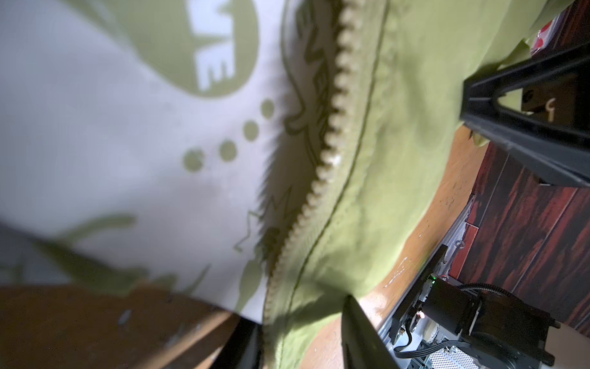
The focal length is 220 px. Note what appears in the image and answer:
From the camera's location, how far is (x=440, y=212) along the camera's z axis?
300 mm

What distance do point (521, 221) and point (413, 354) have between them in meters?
0.396

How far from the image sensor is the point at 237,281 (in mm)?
71

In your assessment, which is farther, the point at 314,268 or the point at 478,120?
the point at 478,120

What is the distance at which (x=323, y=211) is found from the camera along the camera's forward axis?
68 mm

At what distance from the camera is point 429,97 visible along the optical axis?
7.7 cm

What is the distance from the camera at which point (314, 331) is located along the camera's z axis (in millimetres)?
96

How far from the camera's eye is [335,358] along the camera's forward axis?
0.184 metres

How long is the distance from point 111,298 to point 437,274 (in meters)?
0.468

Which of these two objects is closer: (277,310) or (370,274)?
(277,310)

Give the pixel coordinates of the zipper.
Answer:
(331, 151)

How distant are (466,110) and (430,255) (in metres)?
0.332

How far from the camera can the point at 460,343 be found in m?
0.299

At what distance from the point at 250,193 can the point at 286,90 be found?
0.089ft

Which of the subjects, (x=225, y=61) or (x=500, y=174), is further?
(x=500, y=174)

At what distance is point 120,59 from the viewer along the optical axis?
38 millimetres

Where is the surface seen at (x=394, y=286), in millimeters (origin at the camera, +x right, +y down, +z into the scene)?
(120, 114, 252)

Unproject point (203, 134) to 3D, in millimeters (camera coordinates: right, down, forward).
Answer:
(-20, -10, 48)
